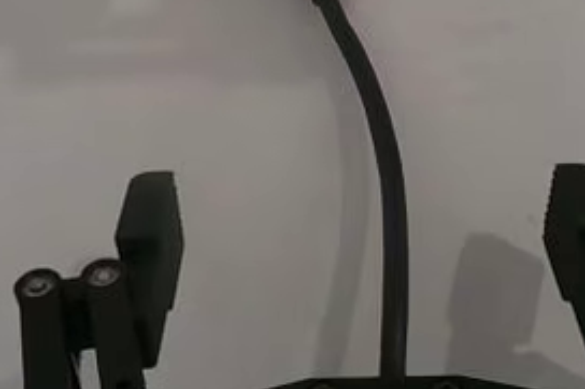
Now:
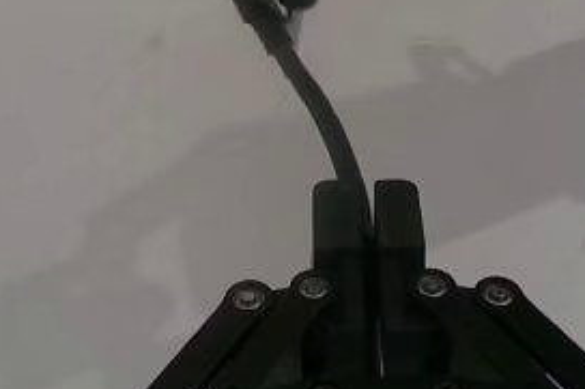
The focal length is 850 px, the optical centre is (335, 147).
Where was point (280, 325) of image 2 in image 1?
on the gripper
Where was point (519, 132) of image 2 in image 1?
out of view
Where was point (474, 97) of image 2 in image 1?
out of view
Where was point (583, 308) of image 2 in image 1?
out of view
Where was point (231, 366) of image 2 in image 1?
on the gripper
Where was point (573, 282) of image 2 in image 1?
out of view
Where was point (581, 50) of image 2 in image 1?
out of view
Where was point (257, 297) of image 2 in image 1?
on the gripper
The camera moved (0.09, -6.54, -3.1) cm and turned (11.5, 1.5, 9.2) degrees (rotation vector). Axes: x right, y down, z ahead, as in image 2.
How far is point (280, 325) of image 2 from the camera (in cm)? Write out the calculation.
Same point in image 1: it moves with the camera, so can't triangulate
Estimated depth ≈ 14.5 cm
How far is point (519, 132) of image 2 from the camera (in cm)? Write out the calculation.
Same point in image 1: out of view, so can't triangulate
Estimated depth ≈ 31.2 cm
